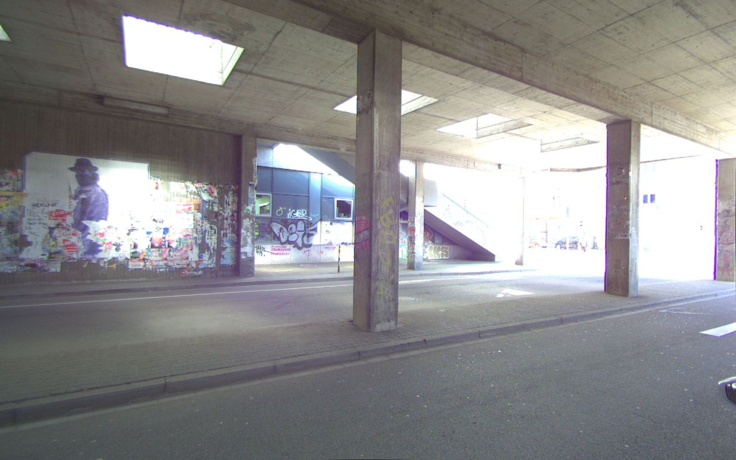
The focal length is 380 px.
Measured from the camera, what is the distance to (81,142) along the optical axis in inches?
401

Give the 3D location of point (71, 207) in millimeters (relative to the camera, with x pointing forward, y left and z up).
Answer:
(10125, 8031, 663)

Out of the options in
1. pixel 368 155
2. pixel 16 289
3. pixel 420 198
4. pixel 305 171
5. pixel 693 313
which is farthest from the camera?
pixel 305 171

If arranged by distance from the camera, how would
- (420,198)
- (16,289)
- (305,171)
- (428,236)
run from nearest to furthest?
(16,289) → (420,198) → (305,171) → (428,236)

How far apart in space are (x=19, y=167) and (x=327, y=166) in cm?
976

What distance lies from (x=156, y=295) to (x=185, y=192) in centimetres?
393

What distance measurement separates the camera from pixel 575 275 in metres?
14.0

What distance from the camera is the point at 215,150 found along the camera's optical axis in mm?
11985

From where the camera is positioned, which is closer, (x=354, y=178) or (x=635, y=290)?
(x=354, y=178)

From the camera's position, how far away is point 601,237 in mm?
9503

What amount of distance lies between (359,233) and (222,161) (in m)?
8.43

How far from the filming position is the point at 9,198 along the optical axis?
9.46 metres

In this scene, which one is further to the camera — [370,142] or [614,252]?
[614,252]

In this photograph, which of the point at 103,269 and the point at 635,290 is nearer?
the point at 635,290

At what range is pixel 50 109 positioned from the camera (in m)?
9.90

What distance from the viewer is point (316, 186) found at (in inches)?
691

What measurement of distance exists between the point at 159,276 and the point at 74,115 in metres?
4.71

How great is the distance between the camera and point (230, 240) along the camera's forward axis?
12275mm

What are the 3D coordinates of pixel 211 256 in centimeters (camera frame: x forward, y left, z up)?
(1195, 504, -71)

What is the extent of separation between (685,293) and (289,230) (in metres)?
13.7

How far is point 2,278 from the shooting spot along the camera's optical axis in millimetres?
9425

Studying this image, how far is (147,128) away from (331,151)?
6132 mm

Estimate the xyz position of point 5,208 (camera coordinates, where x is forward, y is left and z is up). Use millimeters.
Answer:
(9428, 9136, 577)
